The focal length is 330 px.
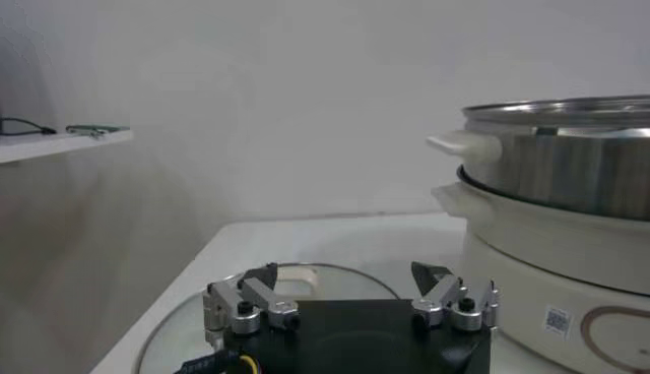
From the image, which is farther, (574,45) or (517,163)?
(574,45)

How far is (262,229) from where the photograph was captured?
0.657 meters

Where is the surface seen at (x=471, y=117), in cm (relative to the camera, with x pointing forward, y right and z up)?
(32.8, 14.2, 7.2)

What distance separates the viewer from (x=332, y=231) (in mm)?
624

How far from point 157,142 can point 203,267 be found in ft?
1.006

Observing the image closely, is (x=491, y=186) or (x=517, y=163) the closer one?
(x=517, y=163)

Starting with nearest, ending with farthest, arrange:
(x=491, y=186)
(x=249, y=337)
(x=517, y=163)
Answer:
(x=249, y=337)
(x=517, y=163)
(x=491, y=186)

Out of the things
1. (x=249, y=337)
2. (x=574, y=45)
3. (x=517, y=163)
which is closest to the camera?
(x=249, y=337)

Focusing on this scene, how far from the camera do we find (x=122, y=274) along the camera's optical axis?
756 mm

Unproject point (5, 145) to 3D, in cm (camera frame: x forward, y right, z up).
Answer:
(37.1, -36.1, 5.0)

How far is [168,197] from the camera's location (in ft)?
2.303

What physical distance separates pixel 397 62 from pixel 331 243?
0.351 meters

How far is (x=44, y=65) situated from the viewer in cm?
63.6

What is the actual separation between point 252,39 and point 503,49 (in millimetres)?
458

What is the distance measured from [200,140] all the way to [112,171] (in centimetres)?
20.4

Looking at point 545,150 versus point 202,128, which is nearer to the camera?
point 545,150

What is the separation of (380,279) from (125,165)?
57.0cm

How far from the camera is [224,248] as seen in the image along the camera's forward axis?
57.5 centimetres

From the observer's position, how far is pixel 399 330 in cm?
15.2

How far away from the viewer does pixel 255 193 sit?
69.3 centimetres

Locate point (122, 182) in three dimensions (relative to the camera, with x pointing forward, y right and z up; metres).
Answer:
(0.696, -0.432, 0.016)

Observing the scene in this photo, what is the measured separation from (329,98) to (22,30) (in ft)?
1.927

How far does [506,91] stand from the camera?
2.039 ft
